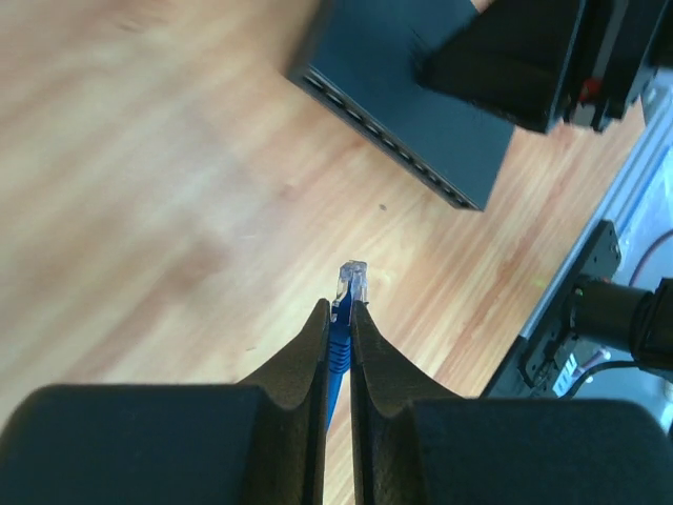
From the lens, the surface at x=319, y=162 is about 8.9 in away.
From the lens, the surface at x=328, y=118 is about 8.9 in away.
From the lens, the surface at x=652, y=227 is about 21.2 in away.
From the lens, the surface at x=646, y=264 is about 21.5 in away.
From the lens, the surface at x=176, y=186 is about 7.3 in away.
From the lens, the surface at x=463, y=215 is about 12.1 in away.
